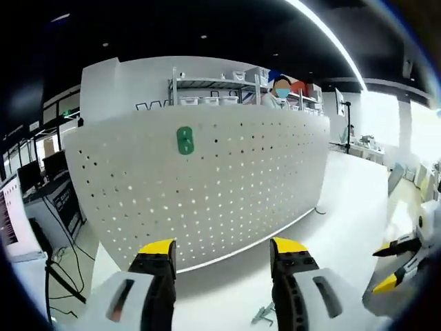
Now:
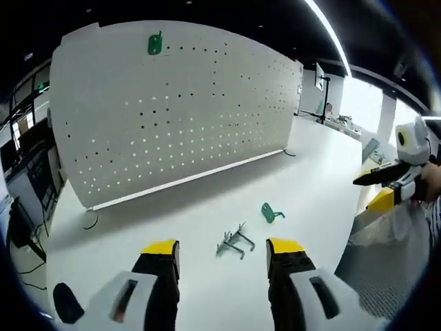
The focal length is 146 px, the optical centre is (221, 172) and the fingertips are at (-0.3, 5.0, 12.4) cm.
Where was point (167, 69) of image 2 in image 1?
[200, 167]
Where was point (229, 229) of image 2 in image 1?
[263, 306]
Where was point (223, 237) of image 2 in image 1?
[257, 312]
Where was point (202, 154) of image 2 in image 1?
[232, 233]
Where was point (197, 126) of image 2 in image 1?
[228, 212]
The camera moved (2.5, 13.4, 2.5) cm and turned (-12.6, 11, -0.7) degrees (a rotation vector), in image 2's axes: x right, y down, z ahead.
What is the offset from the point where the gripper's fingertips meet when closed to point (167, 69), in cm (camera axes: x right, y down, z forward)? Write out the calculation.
In image 1: (200, 167)
Lens distortion: too large to triangulate
Depth ≈ 20.5 cm
Right of the camera ≈ -9.9 cm
Down from the camera ≈ -18.7 cm
From the fingertips = (right, down, depth) − fingertips = (-9.9, -18.7, 20.5) − (-0.3, 5.0, 12.4) = (-9.6, -23.7, 8.1) cm
Between the fingers? no
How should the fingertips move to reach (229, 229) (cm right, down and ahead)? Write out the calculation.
In image 1: (263, 306)
Lens distortion: too large to triangulate
Depth ≈ 24.2 cm
Right of the camera ≈ 1.3 cm
Down from the camera ≈ 10.2 cm
From the fingertips = (right, down, depth) − fingertips = (1.3, 10.2, 24.2) − (-0.3, 5.0, 12.4) = (1.6, 5.2, 11.8) cm
Between the fingers? no
